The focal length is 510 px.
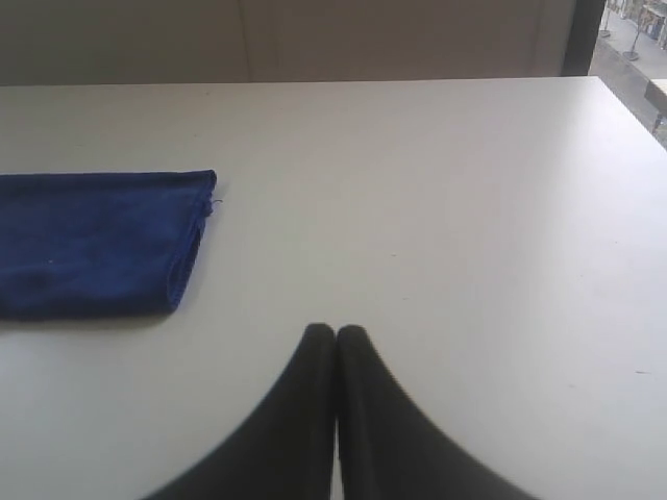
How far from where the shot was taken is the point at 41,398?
297mm

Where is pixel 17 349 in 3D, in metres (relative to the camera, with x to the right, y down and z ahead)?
(-0.199, 0.077, 0.328)

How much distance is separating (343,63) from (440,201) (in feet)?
1.834

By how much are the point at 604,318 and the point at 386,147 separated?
0.272 metres

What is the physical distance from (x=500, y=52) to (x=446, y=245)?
2.354 ft

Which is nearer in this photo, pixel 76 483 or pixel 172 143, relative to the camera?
pixel 76 483

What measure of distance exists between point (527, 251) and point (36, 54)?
0.830 metres

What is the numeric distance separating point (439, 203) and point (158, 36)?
0.629 m

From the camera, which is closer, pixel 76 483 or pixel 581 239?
pixel 76 483

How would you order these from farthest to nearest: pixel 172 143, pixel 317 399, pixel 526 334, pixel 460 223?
pixel 172 143, pixel 460 223, pixel 526 334, pixel 317 399

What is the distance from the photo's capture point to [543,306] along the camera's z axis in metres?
0.339

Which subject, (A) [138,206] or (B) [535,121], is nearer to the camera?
(A) [138,206]

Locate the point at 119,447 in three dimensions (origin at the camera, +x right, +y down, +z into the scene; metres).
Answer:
(-0.111, 0.114, 0.270)

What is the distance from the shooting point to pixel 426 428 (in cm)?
7.5

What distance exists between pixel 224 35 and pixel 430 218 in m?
0.600

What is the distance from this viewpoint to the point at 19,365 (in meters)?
0.317

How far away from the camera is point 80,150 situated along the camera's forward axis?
0.550 m

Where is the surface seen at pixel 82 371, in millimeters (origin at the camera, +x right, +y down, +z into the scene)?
(-150, 86, 311)

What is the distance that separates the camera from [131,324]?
0.340m

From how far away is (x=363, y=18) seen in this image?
0.885 metres

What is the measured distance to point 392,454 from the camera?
6.8cm

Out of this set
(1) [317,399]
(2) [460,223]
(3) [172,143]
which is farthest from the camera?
(3) [172,143]

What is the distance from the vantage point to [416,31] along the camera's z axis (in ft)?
3.008
